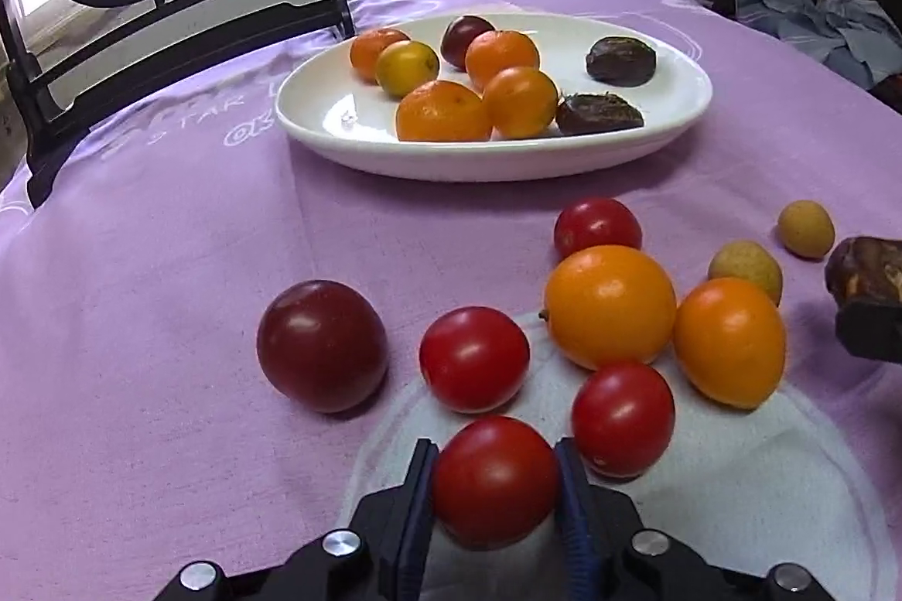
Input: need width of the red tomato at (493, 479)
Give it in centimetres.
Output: Something like 3.1 cm.
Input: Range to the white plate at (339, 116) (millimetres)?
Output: The depth is 254 mm.
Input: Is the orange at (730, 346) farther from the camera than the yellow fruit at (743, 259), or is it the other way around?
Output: The yellow fruit is deeper.
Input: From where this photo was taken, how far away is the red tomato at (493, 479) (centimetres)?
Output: Its depth is about 10.1 cm.
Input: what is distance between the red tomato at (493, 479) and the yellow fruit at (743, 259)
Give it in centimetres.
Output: About 11.0 cm apart.
